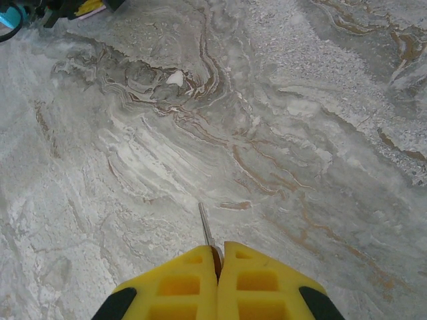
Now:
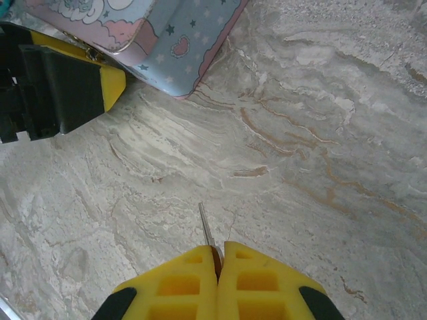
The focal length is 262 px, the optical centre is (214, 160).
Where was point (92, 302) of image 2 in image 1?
[69, 312]
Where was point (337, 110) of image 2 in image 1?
[317, 159]
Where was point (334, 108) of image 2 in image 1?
[315, 157]
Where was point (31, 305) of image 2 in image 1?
[6, 310]
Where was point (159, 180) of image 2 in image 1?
[150, 201]
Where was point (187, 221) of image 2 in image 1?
[172, 244]
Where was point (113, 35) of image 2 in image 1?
moved
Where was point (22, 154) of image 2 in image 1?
[20, 157]
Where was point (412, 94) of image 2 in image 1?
[381, 155]
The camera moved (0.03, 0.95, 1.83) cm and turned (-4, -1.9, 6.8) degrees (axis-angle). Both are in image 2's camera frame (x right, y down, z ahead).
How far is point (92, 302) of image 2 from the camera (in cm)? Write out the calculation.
Same point in image 1: (69, 312)
Lens distortion: small
With the camera's turn undone = (69, 312) rotated by (4, 1.9, -6.8) degrees = (102, 301)
Parallax in x = 102 − 92 = 10 px
Pixels from centre = 102 − 214 = -112 px
Depth = (focal length × move right − pixels from centre × move ahead) ÷ parallax = (262 × 0.03 − (-112) × 1.83) ÷ 10 = (7.86 − (-204.96)) ÷ 10 = 212.82 ÷ 10 = 21.3 cm
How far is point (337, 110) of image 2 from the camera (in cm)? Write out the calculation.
Same point in image 1: (317, 159)
Lens distortion: small
With the camera's turn undone = (317, 159) rotated by (4, 1.9, -6.8) degrees = (326, 128)
Parallax in y = 128 − 110 = 18 px
Pixels from centre = 128 − 160 = -32 px
Depth = (focal length × move down − pixels from centre × move ahead) ÷ parallax = (262 × 0.95 − (-32) × 1.83) ÷ 18 = (248.9 − (-58.56)) ÷ 18 = 307.46 ÷ 18 = 17.1 cm
